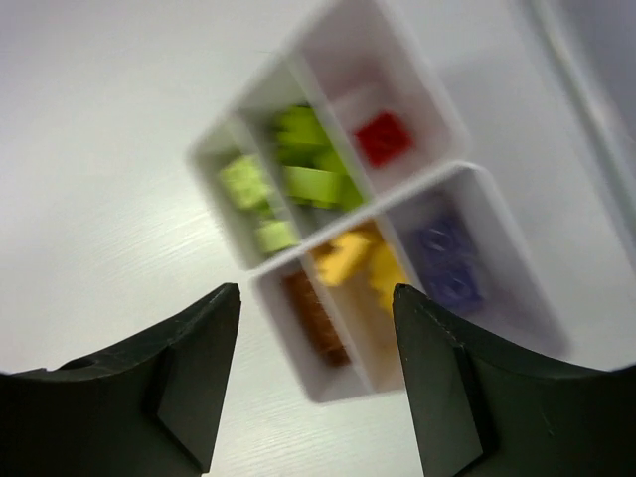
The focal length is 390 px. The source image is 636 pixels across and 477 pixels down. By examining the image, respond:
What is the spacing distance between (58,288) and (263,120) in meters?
0.271

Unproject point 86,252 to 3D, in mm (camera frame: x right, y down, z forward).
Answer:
(-213, 15, 363)

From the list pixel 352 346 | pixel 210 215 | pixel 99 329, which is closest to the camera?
pixel 352 346

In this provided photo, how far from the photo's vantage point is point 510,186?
0.927 ft

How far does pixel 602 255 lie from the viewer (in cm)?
27.2

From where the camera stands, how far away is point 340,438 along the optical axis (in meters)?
0.320

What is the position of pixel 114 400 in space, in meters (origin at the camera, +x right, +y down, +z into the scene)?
(-0.032, 0.026, 0.063)

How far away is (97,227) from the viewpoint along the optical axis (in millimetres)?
359

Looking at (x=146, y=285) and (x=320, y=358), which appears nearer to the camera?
(x=320, y=358)

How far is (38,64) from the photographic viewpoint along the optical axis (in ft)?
1.193

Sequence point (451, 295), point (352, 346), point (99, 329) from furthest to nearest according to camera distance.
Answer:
point (99, 329), point (451, 295), point (352, 346)

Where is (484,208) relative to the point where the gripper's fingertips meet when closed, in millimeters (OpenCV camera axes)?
(81, -34, 37)

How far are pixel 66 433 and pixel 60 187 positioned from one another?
1.247ft

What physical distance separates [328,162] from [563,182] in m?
0.168

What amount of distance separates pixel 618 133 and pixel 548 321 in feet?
0.685

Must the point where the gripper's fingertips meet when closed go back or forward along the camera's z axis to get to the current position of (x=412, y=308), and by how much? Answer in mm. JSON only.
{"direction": "back", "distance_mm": 32}

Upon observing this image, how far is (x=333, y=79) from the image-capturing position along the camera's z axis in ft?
0.833

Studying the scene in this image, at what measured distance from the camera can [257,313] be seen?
1.082 ft

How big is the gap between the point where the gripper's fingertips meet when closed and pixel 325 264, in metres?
0.072

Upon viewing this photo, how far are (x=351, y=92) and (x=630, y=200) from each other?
22.2 centimetres

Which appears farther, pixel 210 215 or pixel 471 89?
pixel 210 215

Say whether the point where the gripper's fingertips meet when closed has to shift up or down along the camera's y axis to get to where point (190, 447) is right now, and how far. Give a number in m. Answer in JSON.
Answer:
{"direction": "down", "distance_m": 0.031}

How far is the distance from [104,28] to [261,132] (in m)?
0.212

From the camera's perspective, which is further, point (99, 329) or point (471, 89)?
point (99, 329)

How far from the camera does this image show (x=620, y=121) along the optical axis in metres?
0.286

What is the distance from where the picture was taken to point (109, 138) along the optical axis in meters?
0.352

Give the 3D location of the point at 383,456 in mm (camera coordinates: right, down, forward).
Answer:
(55, 177, 313)
